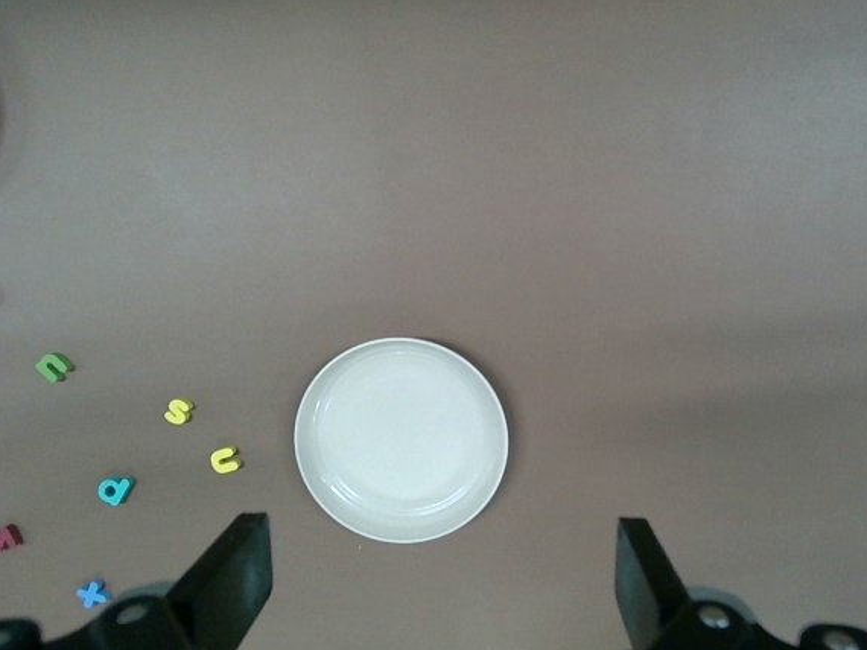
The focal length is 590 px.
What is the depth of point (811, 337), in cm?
54.3
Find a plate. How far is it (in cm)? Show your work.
Pixel: (400, 423)
Edge pixels: (295, 440), (507, 440)
Span in the image = 507 - 295 = 212 px
Actual span ≈ 19.7 cm
Depth = focal length × actual span / span in the image = 590 × 19.7 / 212 = 54.8 cm
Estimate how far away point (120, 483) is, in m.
0.573
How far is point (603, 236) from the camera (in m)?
0.535
